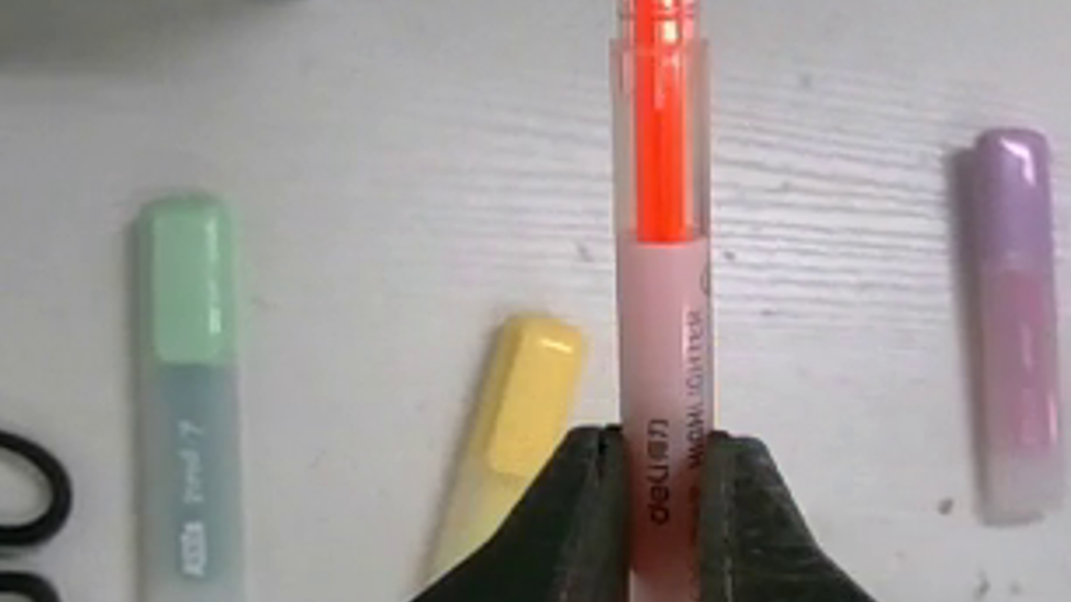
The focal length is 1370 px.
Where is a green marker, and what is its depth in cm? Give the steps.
Location: (187, 253)
Edge pixels: (140, 433), (238, 430)
Size in pixels = sqrt((238 - 140)^2 + (433 - 430)^2) = 98 px
Actual size: about 2.4 cm
Distance = focal length * actual size / size in pixels = 1370 * 2.4 / 98 = 33.6 cm
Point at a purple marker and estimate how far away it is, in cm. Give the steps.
Location: (1013, 211)
Edge pixels: (1007, 130), (1023, 518)
Size in pixels = sqrt((1023 - 1007)^2 + (518 - 130)^2) = 388 px
Actual size: about 11.8 cm
Distance = focal length * actual size / size in pixels = 1370 * 11.8 / 388 = 41.7 cm
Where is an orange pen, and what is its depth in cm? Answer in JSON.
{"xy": [663, 47], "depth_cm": 13.2}
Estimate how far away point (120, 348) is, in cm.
35.5
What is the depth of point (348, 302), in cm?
37.3
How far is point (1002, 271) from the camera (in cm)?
41.4
